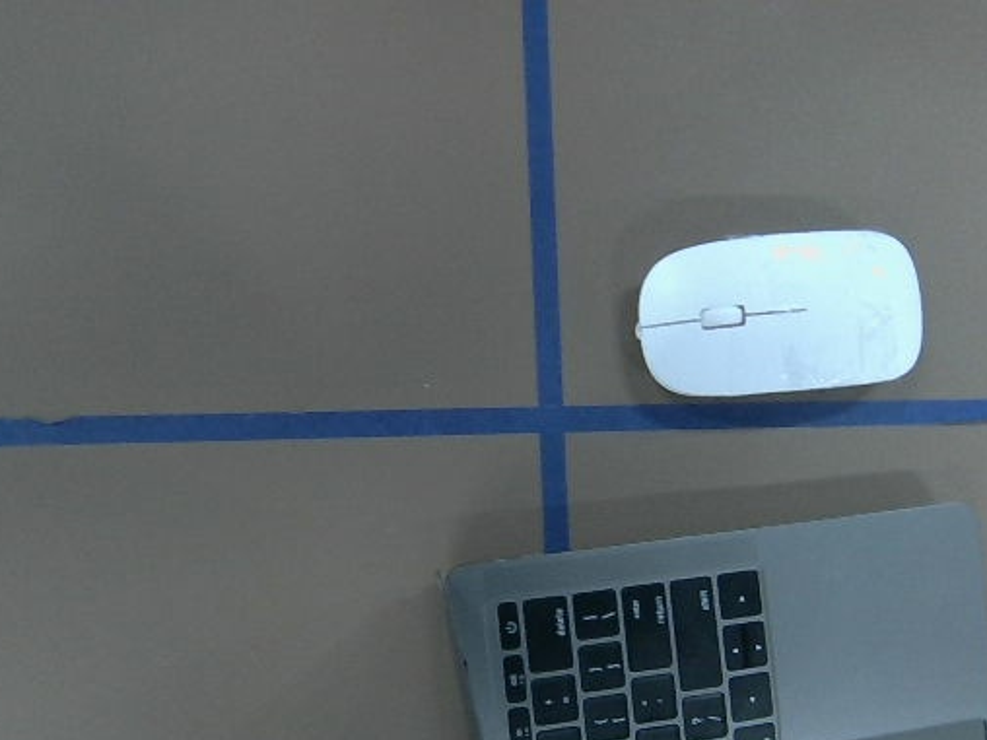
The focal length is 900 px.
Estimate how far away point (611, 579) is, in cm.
31.5
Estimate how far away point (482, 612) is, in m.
0.310
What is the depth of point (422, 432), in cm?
33.5
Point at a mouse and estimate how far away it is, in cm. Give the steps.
Position in the image: (776, 311)
Opposite edges: (637, 324), (922, 301)
Apparent span = sqrt((922 - 637)^2 + (324 - 301)^2) = 286 px
True span ≈ 11.0 cm
Distance from the camera = focal length * true span / apparent span = 900 * 11.0 / 286 = 34.6 cm
